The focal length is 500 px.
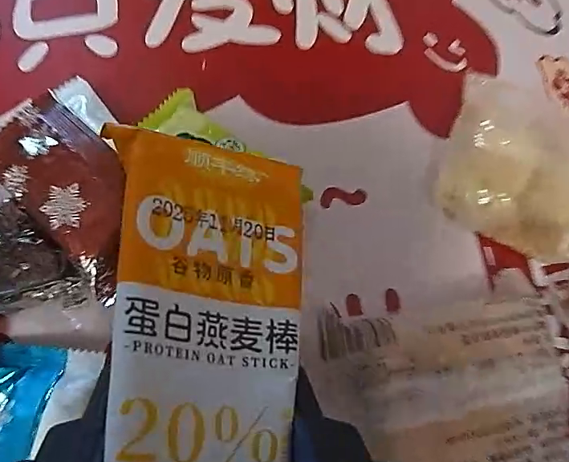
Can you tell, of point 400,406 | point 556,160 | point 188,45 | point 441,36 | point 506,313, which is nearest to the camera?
point 400,406

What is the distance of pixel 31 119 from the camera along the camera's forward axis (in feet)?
0.521

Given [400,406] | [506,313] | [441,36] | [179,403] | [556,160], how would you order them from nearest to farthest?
[179,403]
[400,406]
[506,313]
[556,160]
[441,36]

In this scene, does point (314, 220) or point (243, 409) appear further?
point (314, 220)

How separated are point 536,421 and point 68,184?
0.565ft

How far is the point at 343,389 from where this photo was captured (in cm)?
14.0

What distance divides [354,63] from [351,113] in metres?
0.031

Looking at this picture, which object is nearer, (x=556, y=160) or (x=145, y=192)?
(x=145, y=192)

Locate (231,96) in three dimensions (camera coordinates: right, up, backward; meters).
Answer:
(-0.022, 0.059, -0.210)

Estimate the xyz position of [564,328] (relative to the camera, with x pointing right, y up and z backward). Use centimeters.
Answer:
(13.2, -4.2, -20.0)

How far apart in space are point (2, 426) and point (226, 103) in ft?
0.509

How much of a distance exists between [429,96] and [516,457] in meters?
0.167

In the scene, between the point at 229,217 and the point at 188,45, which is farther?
the point at 188,45

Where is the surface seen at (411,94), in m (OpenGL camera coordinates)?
(0.063, 0.066, -0.229)

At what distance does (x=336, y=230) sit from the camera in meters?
0.195

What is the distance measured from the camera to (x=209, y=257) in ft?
0.331

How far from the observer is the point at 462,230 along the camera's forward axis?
207 millimetres

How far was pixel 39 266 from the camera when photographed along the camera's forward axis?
0.151 m

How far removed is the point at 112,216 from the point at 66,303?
39 millimetres

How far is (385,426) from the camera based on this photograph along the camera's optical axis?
12.8cm

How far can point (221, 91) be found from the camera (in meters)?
0.210

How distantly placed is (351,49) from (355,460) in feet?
0.652

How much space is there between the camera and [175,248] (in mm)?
99
